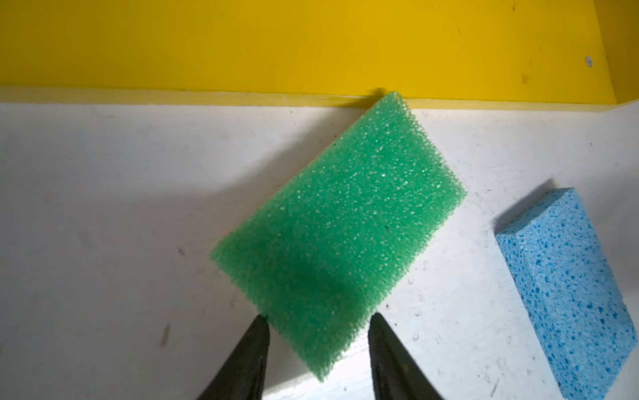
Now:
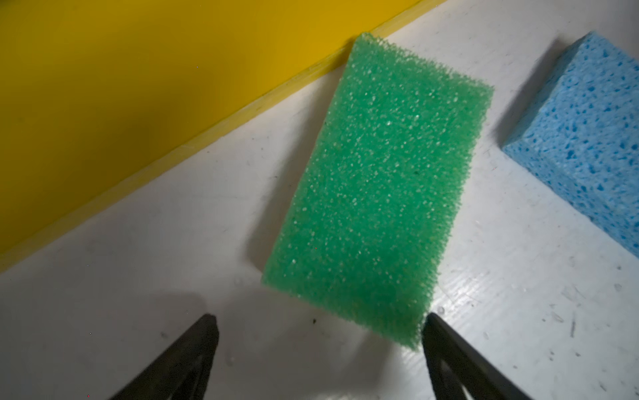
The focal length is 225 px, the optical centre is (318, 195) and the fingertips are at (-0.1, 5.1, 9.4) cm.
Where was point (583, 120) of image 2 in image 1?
[552, 243]
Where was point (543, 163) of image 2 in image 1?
[520, 259]
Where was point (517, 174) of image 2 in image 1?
[498, 258]
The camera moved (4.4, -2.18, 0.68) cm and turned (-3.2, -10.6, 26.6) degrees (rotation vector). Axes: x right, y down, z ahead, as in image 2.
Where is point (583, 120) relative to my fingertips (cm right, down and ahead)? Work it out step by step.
In image 1: (552, 243)
Lens distortion: small
Without the rotation = (552, 243) rotated by (3.2, 10.6, -26.6) degrees = (654, 91)
Disparity in x = 654 - 583 = 71 px
Pixels from centre = 654 - 318 = 336 px
Depth = (focal length * move right - pixels from centre * move ahead) / disparity = (225 * 4.4 - 336 * 0.68) / 71 = (990 - 228.48) / 71 = 761.52 / 71 = 10.7 cm
Right of the camera ≈ 12.7 cm
Down from the camera ≈ -3.3 cm
Offset = (right, down, depth) - fingertips = (12.7, -3.3, 10.7) - (-0.1, 5.1, 9.4) = (12.8, -8.4, 1.3) cm
Between the fingers? no
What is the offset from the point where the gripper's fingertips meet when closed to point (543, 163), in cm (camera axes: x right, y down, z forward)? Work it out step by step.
In image 1: (520, 259)
Lens distortion: small
Without the rotation = (520, 259) rotated by (3.2, 10.6, -26.6) degrees = (617, 130)
Disparity in x = 617 - 543 = 74 px
Pixels from centre = 617 - 318 = 299 px
Depth = (focal length * move right - pixels from centre * move ahead) / disparity = (225 * 4.4 - 299 * 0.68) / 74 = (990 - 203.32) / 74 = 786.68 / 74 = 10.6 cm
Right of the camera = (x - centre x) * depth / focal length = (543 - 318) * 10.6 / 225 = 10.6 cm
Down from the camera = (y - centre y) * depth / focal length = (163 - 195) * 10.6 / 225 = -1.5 cm
Offset = (right, down, depth) - fingertips = (10.6, -1.5, 10.6) - (-0.1, 5.1, 9.4) = (10.7, -6.6, 1.2) cm
Between the fingers? no
